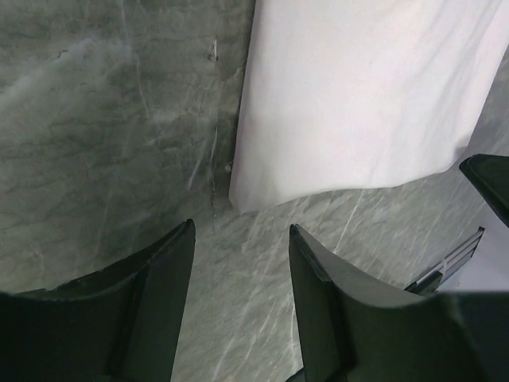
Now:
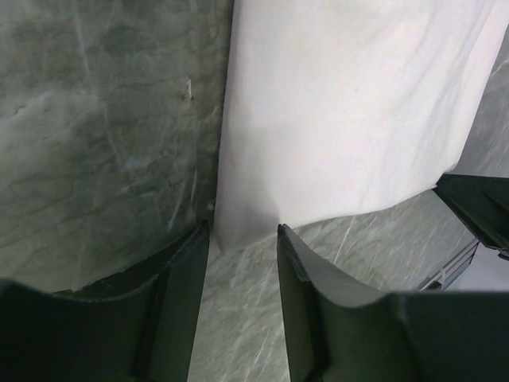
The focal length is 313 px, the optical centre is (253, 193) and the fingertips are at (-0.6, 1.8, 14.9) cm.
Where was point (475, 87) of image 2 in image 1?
[486, 72]
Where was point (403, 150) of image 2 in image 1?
[413, 128]
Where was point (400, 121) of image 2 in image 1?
[411, 97]
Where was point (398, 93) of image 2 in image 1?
[410, 70]
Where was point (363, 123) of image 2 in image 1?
[375, 98]
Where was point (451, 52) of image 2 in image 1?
[465, 31]
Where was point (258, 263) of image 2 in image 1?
[269, 230]
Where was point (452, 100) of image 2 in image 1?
[463, 83]
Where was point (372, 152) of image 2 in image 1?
[383, 127]
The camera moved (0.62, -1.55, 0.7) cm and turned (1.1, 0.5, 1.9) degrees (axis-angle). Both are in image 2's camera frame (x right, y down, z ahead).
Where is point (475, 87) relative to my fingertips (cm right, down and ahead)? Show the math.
Same point in image 1: (486, 72)
Lens distortion: small
Corrected for the turn = (486, 72) rotated by (-1.1, -0.5, -1.9) degrees = (476, 72)
Shift in y = 72 - 87 = -15 px
Pixels from centre = 72 - 193 = -121 px
Depth = (focal length × move down - pixels from centre × move ahead) / shift = (313 × (-1.55) - (-121) × 0.7) / (-15) = (-485.15 - (-84.7)) / (-15) = -400.45 / (-15) = 26.7 cm
Right of the camera ≈ 19.3 cm
Down from the camera ≈ -9.1 cm
From the fingertips = (right, down, depth) - fingertips = (19.3, -9.1, 26.7) - (-0.6, 1.8, 14.9) = (19.9, -10.9, 11.8) cm
Between the fingers? no
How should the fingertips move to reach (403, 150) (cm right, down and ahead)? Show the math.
Same point in image 1: (413, 128)
Lens distortion: small
Corrected for the turn = (413, 128) rotated by (-1.1, -0.5, -1.9) degrees = (407, 129)
Shift in y = 129 - 150 = -21 px
Pixels from centre = 129 - 193 = -64 px
Depth = (focal length × move down - pixels from centre × move ahead) / shift = (313 × (-1.55) - (-64) × 0.7) / (-21) = (-485.15 - (-44.8)) / (-21) = -440.35 / (-21) = 21.0 cm
Right of the camera = (x - centre x) × depth / focal length = (403 - 253) × 21.0 / 313 = 10.1 cm
Down from the camera = (y - centre y) × depth / focal length = (150 - 193) × 21.0 / 313 = -2.9 cm
From the fingertips = (right, down, depth) - fingertips = (10.1, -2.9, 21.0) - (-0.6, 1.8, 14.9) = (10.7, -4.7, 6.1) cm
Between the fingers? no
